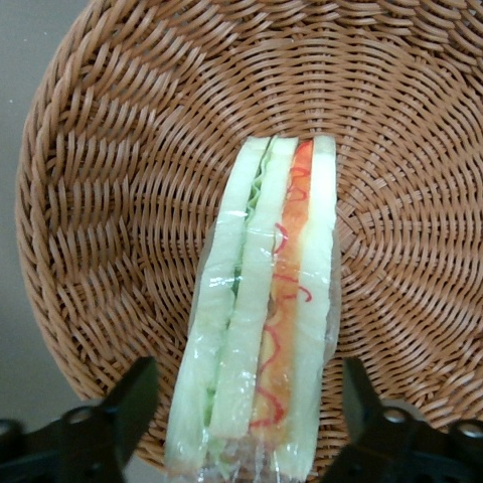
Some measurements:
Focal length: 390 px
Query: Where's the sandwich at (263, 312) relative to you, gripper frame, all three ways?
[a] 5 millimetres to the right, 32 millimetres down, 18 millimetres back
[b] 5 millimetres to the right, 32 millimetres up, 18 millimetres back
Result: b
